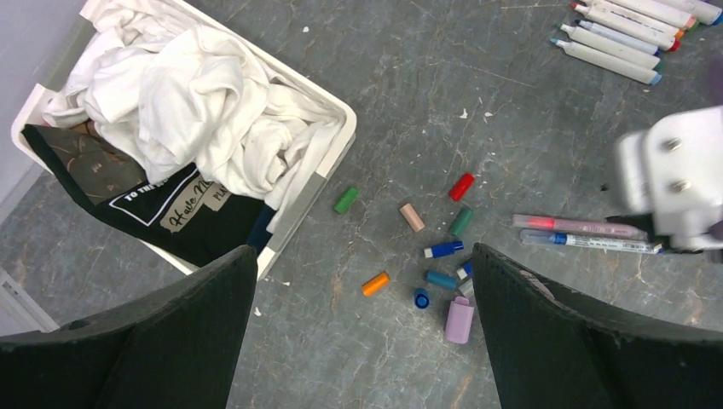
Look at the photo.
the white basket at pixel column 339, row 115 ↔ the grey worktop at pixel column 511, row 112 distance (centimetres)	19
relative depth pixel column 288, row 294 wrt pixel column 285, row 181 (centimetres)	8
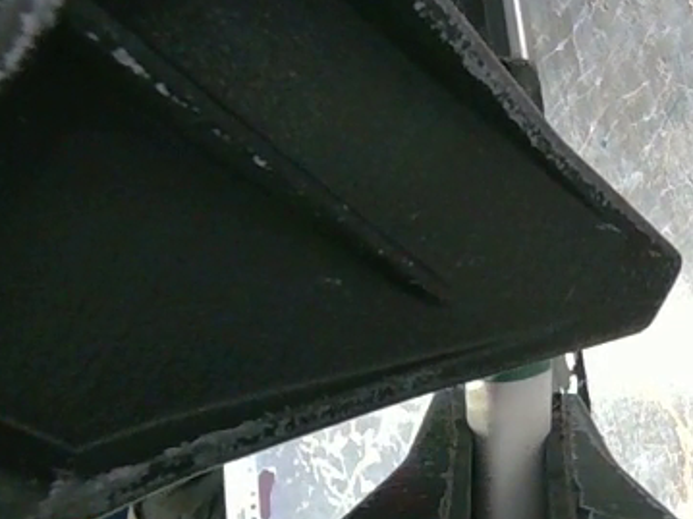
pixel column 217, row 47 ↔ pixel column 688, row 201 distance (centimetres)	21
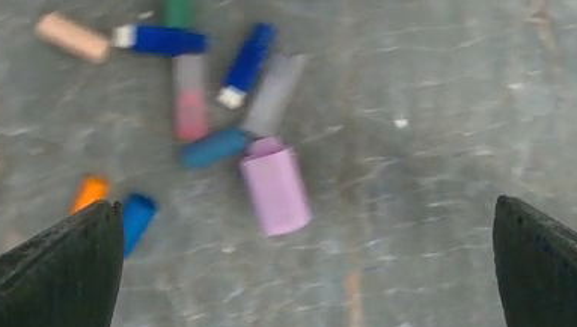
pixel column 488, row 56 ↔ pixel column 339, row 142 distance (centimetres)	8
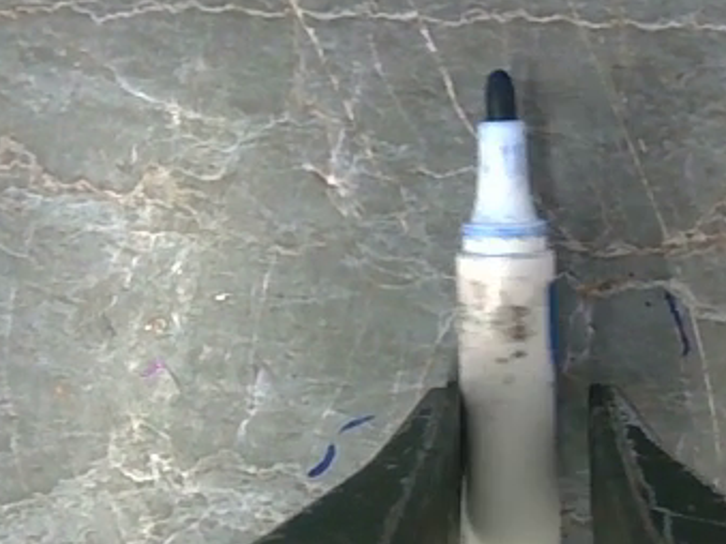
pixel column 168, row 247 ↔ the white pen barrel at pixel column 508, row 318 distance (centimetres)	6
